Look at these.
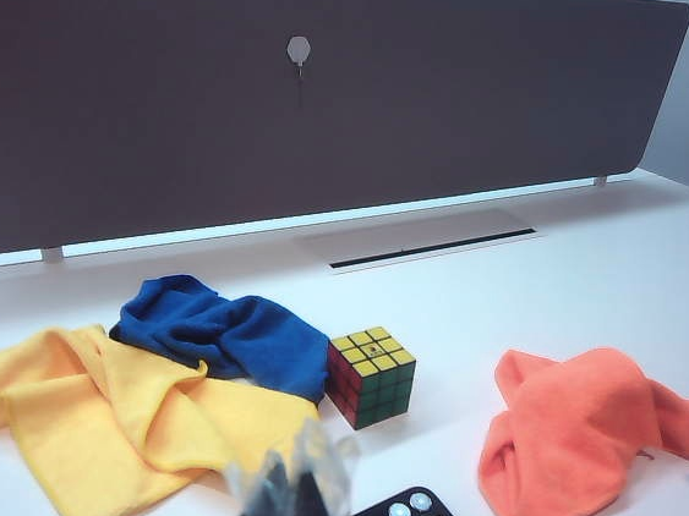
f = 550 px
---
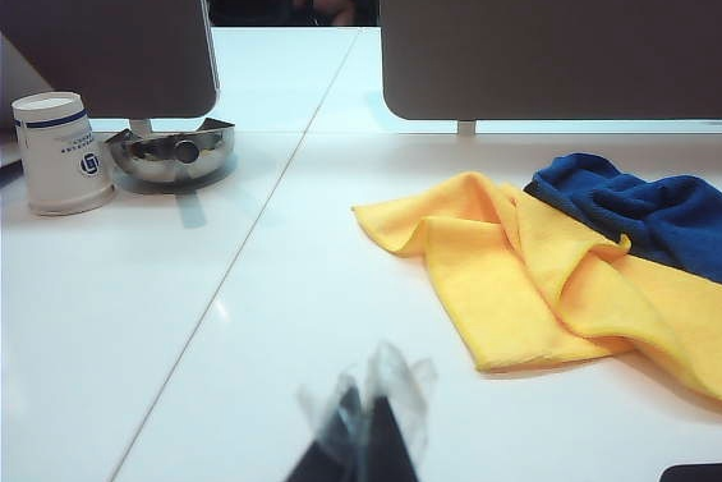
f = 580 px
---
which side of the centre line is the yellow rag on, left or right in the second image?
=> Right.
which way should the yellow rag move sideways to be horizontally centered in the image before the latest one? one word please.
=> Right.
